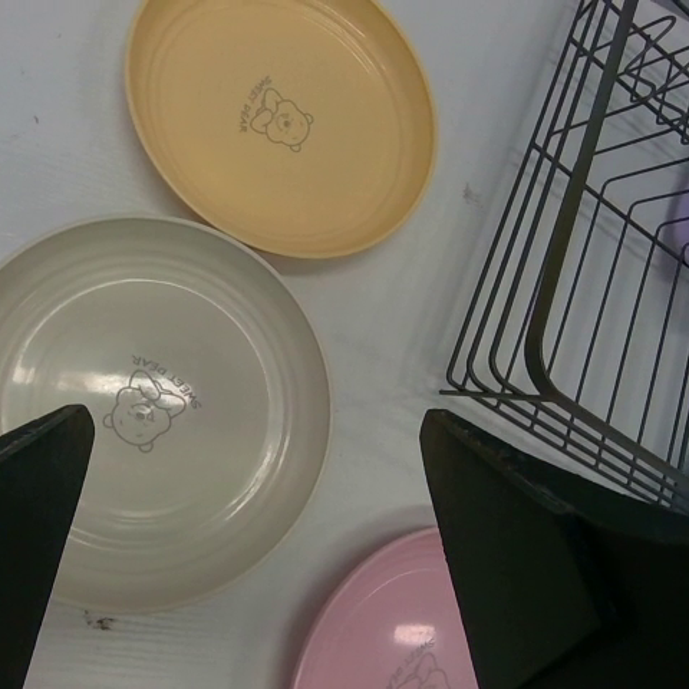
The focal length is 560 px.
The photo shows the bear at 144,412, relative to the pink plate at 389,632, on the left.
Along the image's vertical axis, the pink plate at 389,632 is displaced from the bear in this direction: down.
